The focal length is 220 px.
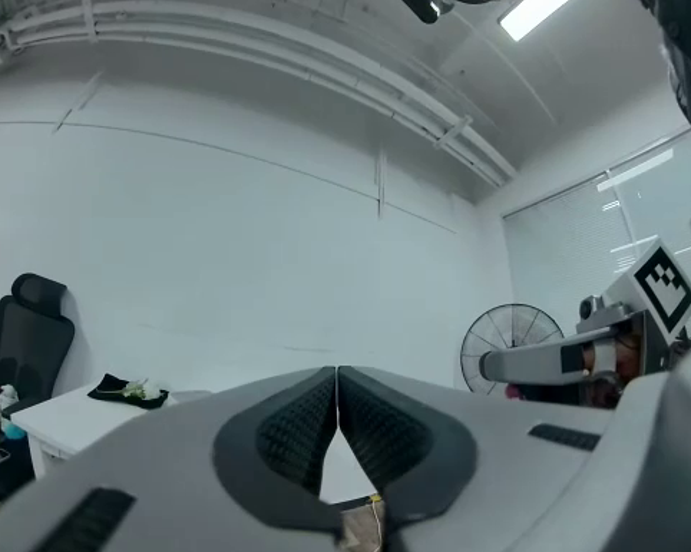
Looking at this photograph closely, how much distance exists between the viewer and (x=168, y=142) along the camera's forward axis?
3.095 feet

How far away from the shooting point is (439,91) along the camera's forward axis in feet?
5.642

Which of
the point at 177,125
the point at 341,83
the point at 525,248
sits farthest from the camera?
the point at 525,248

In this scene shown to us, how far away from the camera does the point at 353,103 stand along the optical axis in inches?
68.10

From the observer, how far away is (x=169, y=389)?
77.9 centimetres

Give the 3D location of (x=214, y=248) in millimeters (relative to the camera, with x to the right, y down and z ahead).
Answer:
(-677, -136, 1002)

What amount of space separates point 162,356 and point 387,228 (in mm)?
1573

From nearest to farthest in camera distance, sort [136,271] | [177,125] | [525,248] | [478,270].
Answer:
[136,271]
[177,125]
[525,248]
[478,270]

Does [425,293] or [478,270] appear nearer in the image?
[425,293]

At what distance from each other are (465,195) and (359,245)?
5.538ft

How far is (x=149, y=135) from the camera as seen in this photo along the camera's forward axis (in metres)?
0.889

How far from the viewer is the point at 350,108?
5.552ft

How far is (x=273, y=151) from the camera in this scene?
1259 millimetres

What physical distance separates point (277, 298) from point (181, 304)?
0.485 metres

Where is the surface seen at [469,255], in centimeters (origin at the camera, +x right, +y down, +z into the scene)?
(123.5, -18.9, 199.4)

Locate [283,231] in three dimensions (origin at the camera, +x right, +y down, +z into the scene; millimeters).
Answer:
(-358, -255, 1192)

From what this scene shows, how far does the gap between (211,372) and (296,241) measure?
82.2 centimetres

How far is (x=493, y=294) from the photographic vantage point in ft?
6.310

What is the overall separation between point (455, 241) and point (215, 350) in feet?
6.756

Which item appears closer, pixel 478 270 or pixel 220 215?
pixel 220 215

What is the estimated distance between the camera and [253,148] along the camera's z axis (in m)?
1.197

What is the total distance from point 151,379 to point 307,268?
0.988 meters
